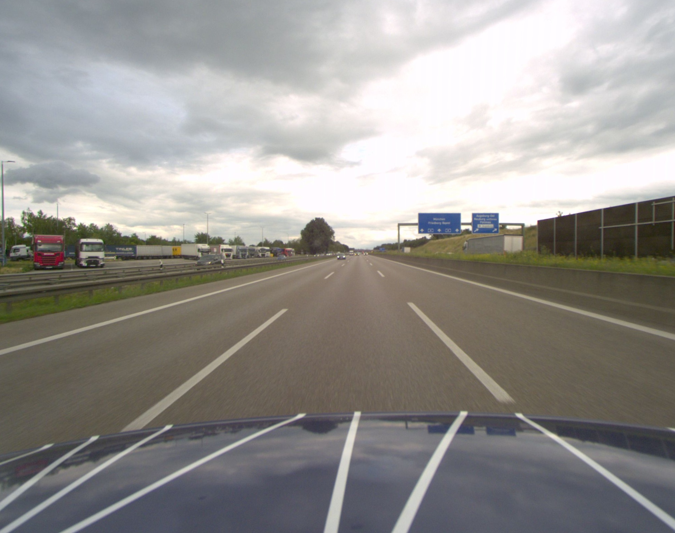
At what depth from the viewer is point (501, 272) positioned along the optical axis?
1259 cm

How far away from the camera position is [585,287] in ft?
25.3

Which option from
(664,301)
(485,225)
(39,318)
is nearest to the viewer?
(664,301)

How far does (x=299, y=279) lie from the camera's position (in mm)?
20103

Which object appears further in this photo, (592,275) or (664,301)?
(592,275)

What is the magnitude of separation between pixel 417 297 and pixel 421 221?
54963 millimetres

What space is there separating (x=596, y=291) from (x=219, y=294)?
43.0 feet

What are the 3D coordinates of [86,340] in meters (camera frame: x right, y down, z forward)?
(-5.13, 1.51, 6.91)

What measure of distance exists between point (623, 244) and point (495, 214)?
90.0ft

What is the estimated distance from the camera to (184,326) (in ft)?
25.7

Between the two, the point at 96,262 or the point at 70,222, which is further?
the point at 70,222

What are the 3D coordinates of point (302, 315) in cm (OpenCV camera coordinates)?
(-90, 130, 855)

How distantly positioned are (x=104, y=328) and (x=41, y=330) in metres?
1.43

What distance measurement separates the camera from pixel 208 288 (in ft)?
53.7

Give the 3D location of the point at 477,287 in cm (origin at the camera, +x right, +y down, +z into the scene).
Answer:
(588, 88, 1275)

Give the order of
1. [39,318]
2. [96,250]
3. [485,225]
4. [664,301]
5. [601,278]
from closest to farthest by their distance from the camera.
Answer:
[664,301]
[601,278]
[39,318]
[96,250]
[485,225]

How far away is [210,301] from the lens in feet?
39.1

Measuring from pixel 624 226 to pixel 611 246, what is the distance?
298 centimetres

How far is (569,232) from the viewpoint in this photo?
45339mm

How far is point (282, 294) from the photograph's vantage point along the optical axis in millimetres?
13350

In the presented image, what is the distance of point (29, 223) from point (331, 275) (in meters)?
65.5

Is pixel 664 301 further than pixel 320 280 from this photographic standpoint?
No

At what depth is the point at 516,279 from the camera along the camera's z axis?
37.1ft
